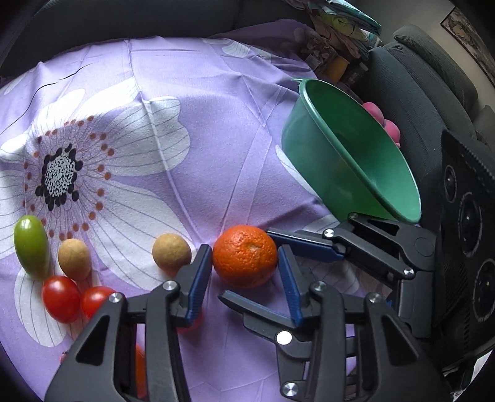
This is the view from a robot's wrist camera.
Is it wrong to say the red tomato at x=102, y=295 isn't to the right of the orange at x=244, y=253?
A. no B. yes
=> A
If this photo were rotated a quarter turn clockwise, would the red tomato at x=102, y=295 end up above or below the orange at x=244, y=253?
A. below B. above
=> B
